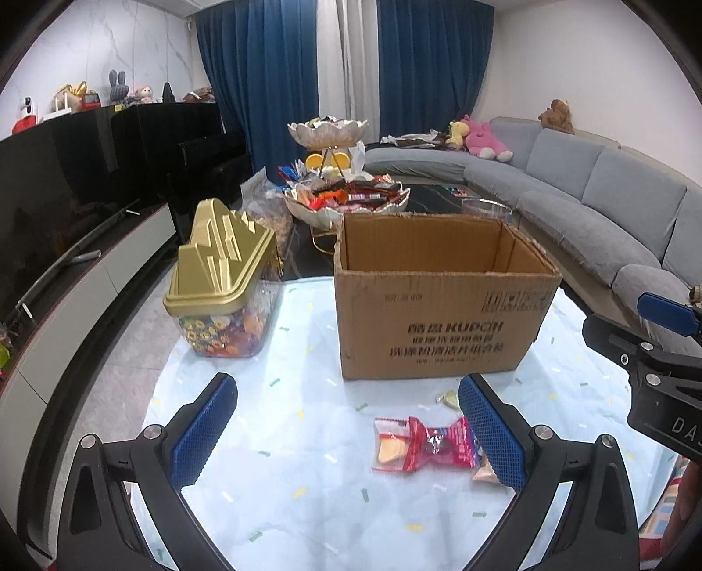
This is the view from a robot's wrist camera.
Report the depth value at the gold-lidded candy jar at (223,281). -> About 29.3cm.
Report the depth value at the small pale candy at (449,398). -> About 27.5cm.
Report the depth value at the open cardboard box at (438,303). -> About 23.3cm.
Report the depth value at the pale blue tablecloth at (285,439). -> About 25.2cm.
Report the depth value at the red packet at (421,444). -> About 22.2cm.
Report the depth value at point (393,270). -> About 38.0cm.
